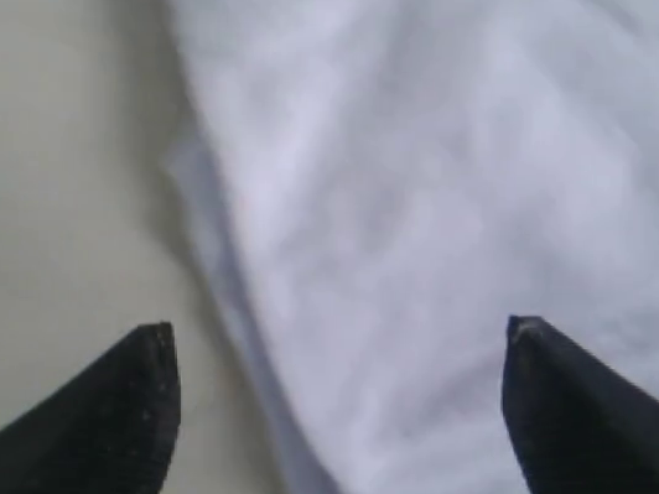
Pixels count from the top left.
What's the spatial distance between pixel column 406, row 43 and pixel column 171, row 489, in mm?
Best guess: 153 mm.
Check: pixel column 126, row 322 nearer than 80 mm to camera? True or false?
false
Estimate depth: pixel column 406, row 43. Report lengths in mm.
Roughly 180 mm.
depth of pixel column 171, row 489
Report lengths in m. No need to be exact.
Somewhere near 0.19 m.
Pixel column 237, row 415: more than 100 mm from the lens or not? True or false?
true
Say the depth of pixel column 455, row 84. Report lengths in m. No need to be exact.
The camera is 0.18 m from pixel column 455, row 84.
